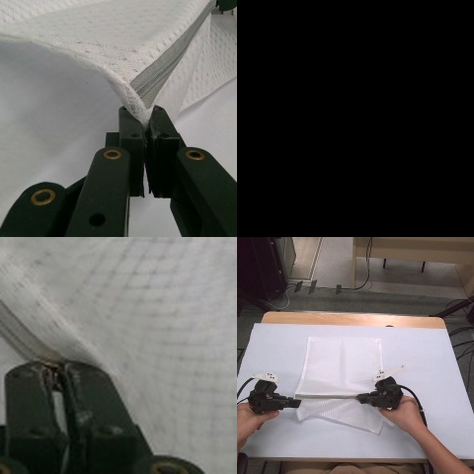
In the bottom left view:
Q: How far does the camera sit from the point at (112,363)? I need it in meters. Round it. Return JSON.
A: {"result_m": 0.12}
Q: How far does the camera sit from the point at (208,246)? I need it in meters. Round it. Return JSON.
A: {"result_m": 0.17}
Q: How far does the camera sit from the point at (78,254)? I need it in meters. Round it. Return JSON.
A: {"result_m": 0.17}
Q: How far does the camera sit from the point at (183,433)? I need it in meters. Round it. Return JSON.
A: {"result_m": 0.14}
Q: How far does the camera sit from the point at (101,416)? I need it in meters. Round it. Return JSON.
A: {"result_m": 0.08}
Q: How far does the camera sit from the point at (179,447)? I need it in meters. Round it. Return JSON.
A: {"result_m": 0.13}
